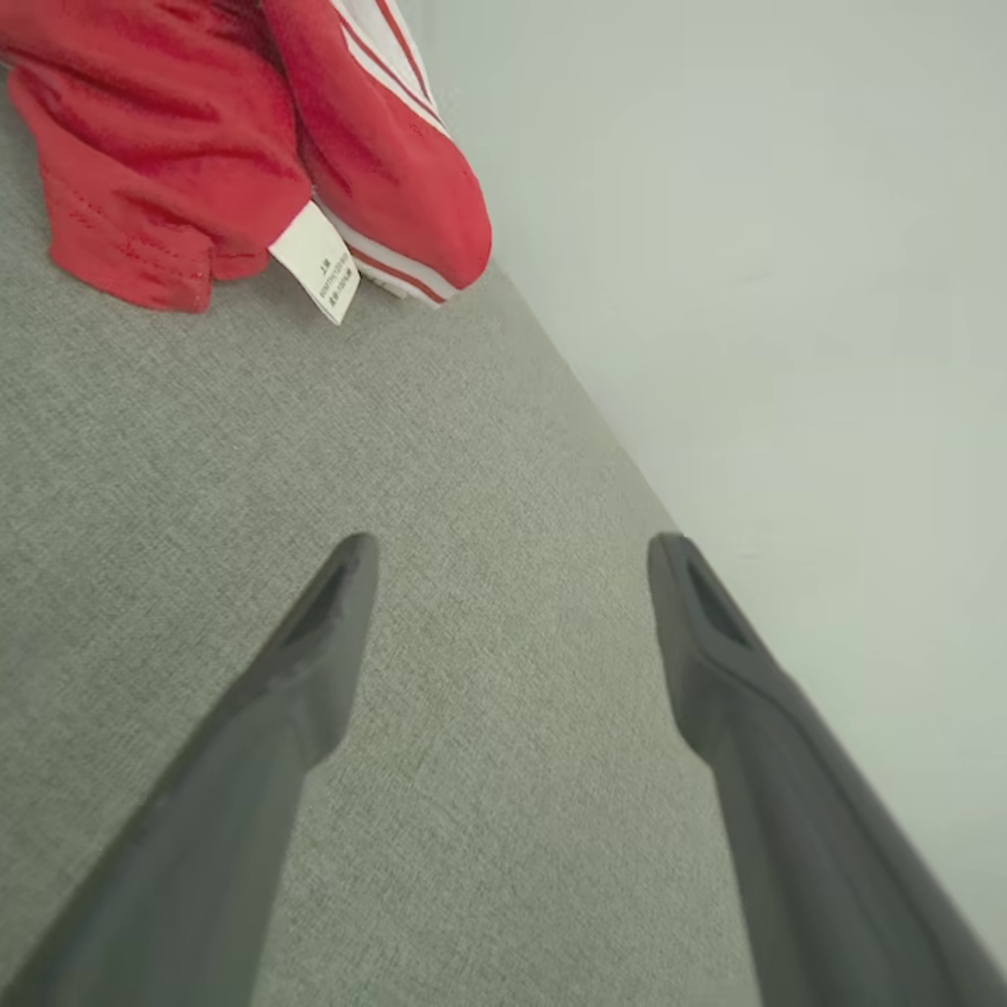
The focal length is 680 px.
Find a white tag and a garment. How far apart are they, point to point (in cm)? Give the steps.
White tag: pixel (309, 249), depth ≈ 21.2 cm
Garment: pixel (209, 106), depth ≈ 18.4 cm
Difference in the image plane ≈ 3.6 cm
Depth difference = 21.2 − 18.4 = 2.8 cm
Total distance = √(difference in the image plane² + depth difference²) = √(3.6² + 2.8²) = 4.6 cm
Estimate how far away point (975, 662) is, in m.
0.70
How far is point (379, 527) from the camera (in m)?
0.22
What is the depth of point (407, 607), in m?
0.21
